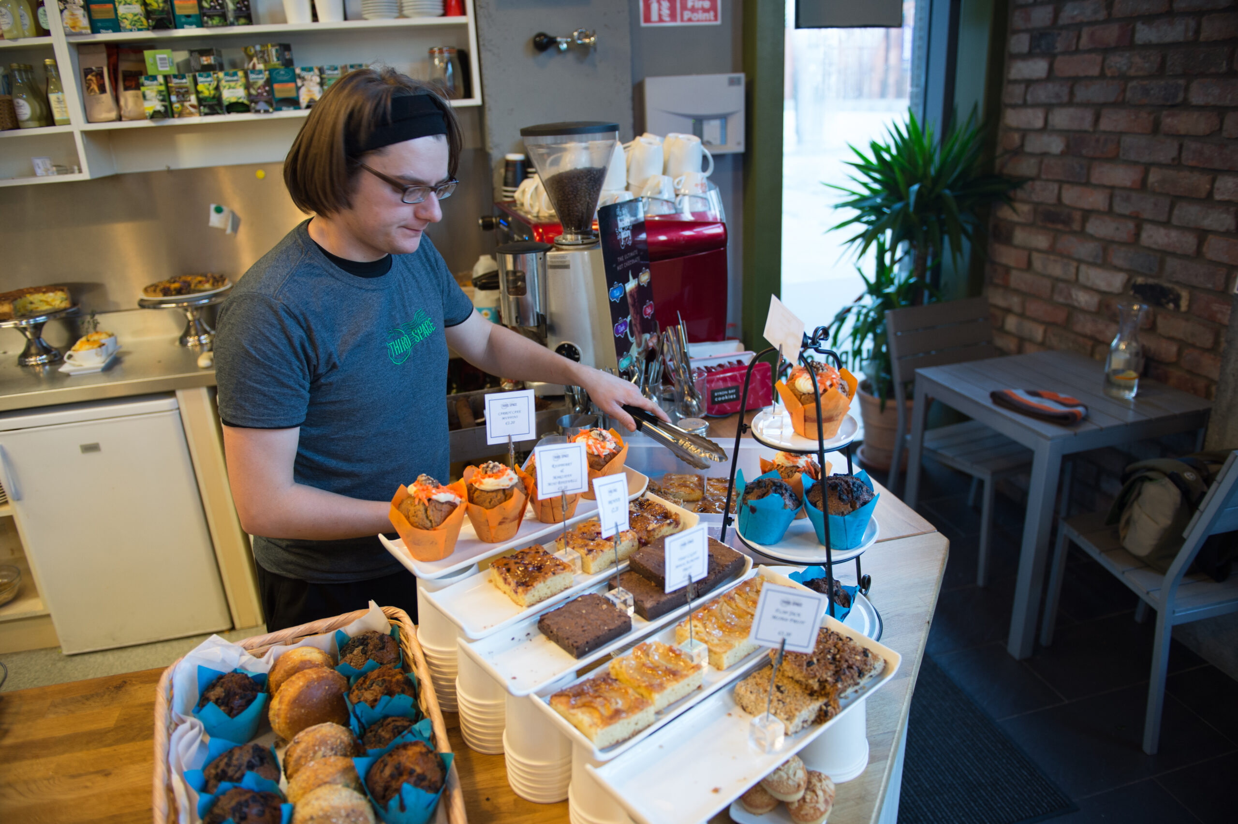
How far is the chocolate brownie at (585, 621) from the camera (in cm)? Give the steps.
Endpoints: (556, 643), (621, 608)
Real span ~ 10.3 cm
Apparent span = sqrt((621 - 556)**2 + (643 - 608)**2) = 74 px
Focal length ~ 800 px
Distance = focal length * real span / apparent span = 800 * 10.3 / 74 = 111.4 cm
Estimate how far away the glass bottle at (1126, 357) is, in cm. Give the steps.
Endpoints: (1138, 302), (1117, 397)
Real span ~ 33.3 cm
Apparent span = sqrt((1138 - 1117)**2 + (397 - 302)**2) = 97 px
Distance = focal length * real span / apparent span = 800 * 33.3 / 97 = 274.6 cm
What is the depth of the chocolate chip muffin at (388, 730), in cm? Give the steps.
Endpoints: (365, 749), (405, 716)
Real span ~ 6.9 cm
Apparent span = sqrt((405 - 365)**2 + (749 - 716)**2) = 52 px
Distance = focal length * real span / apparent span = 800 * 6.9 / 52 = 106.2 cm
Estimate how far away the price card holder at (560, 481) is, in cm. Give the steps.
Endpoints: (574, 443), (574, 573)
Real span ~ 19.5 cm
Apparent span = 573 - 443 = 130 px
Distance = focal length * real span / apparent span = 800 * 19.5 / 130 = 120.0 cm
